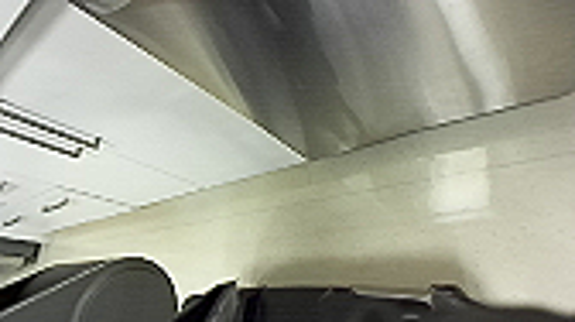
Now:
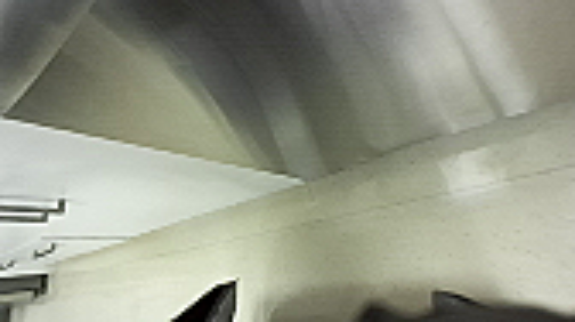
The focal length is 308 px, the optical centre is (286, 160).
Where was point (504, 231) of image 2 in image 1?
[470, 213]
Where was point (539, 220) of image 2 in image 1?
[499, 206]
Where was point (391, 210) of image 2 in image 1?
[378, 193]
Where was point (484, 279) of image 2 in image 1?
[449, 253]
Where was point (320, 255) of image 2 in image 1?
[310, 229]
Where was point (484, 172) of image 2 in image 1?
[459, 165]
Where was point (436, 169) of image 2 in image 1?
[420, 161]
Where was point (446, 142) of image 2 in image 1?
[431, 139]
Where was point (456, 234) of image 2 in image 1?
[430, 215]
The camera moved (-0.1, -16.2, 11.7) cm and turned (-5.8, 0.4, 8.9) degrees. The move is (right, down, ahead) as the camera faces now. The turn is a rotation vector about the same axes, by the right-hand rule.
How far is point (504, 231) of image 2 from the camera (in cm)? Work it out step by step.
Match in image 1: (470, 213)
Lens distortion: small
Without the rotation = (470, 213) rotated by (5.8, -0.4, -8.9) degrees = (469, 153)
Shift in y = 153 - 231 = -78 px
Pixels from centre = 153 - 160 = -7 px
Depth = (focal length · move down - pixels from centre · move ahead) / shift = (308 · (-16.2) - (-7) · 11.7) / (-78) = (-4989.6 - (-81.9)) / (-78) = -4907.7 / (-78) = 62.9 cm
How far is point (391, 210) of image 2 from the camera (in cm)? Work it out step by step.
Match in image 1: (378, 193)
Lens distortion: small
Without the rotation = (378, 193) rotated by (5.8, -0.4, -8.9) degrees = (377, 147)
Shift in y = 147 - 210 = -63 px
Pixels from centre = 147 - 160 = -13 px
Depth = (focal length · move down - pixels from centre · move ahead) / shift = (308 · (-16.2) - (-13) · 11.7) / (-63) = (-4989.6 - (-152.1)) / (-63) = -4837.5 / (-63) = 76.8 cm
